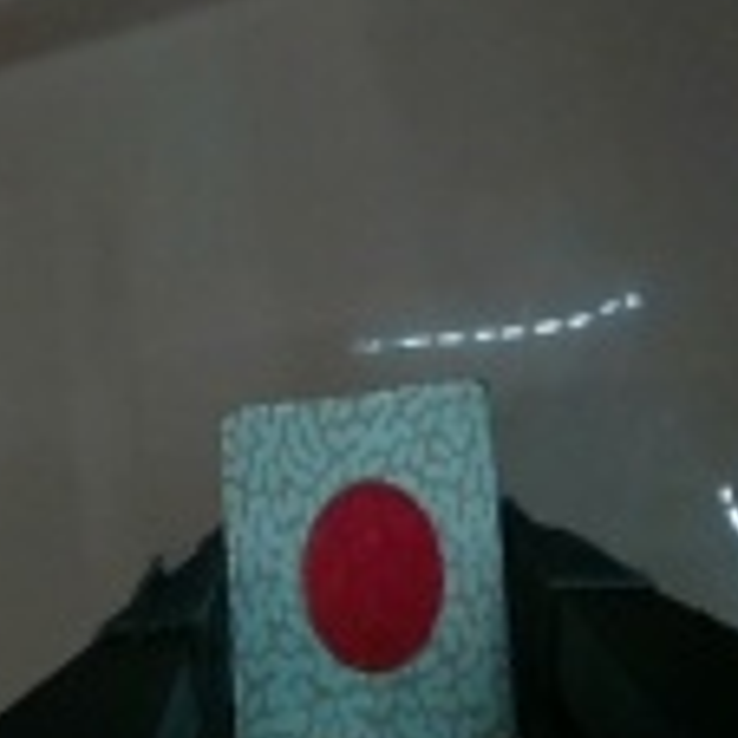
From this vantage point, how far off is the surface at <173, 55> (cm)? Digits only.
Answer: 21.6
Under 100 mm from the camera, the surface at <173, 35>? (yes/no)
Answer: no
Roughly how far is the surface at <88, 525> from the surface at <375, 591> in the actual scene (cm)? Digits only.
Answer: 9.0
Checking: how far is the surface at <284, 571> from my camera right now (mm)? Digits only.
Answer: 117
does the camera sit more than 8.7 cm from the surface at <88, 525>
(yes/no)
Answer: yes
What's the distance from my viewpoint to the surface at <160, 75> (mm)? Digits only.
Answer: 215
